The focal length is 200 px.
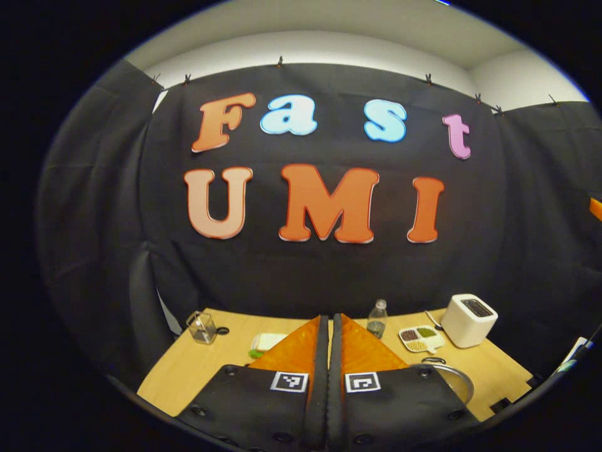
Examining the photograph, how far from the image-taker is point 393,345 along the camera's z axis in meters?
0.40

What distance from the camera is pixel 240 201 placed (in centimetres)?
62.4

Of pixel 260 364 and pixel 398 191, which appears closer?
pixel 260 364

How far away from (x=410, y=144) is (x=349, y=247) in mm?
449

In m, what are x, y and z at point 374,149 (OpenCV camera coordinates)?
(0.221, -0.276, 0.556)

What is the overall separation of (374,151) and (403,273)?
0.50m

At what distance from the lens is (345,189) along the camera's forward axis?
23.11 inches

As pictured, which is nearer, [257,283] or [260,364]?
[260,364]

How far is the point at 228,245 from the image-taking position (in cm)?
65.5

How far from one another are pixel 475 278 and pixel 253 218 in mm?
1005

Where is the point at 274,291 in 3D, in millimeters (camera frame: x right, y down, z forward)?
(-101, 270, 695)

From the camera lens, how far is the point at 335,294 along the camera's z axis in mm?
685

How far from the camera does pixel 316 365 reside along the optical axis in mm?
67

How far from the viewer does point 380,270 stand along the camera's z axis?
65.4 cm

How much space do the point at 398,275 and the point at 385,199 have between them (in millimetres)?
325

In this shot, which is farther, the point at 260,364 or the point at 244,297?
the point at 244,297

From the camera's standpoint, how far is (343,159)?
57.5 centimetres
